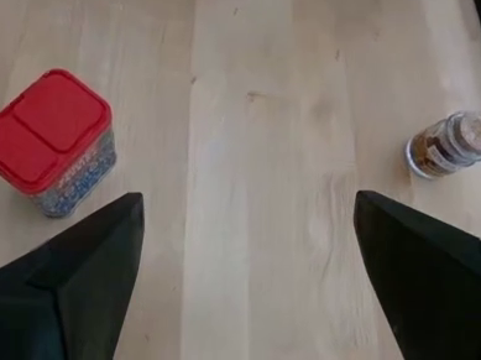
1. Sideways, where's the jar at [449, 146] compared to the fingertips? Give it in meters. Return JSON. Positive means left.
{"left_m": -0.169}
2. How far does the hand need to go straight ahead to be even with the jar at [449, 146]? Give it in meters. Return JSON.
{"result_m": 0.181}
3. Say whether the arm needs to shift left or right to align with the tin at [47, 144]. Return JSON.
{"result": "left"}
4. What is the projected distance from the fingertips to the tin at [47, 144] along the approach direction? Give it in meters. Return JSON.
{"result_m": 0.099}
